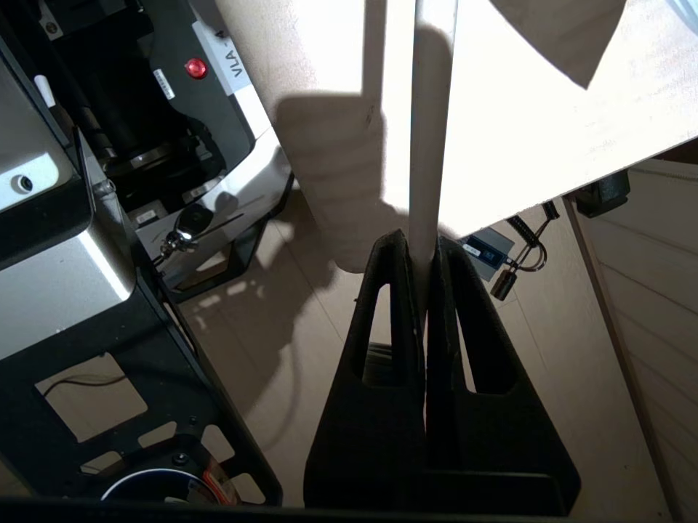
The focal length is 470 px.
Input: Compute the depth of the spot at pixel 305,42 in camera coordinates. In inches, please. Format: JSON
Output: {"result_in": 7.6}
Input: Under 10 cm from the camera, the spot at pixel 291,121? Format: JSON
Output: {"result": false}
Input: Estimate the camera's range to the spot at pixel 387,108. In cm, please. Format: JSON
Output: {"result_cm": 20.1}
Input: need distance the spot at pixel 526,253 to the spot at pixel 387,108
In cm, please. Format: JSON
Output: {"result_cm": 86.7}
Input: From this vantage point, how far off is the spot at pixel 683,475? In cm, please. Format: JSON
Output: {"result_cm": 105.6}
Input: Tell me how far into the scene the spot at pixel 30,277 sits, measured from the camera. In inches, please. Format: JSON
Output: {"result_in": 12.0}
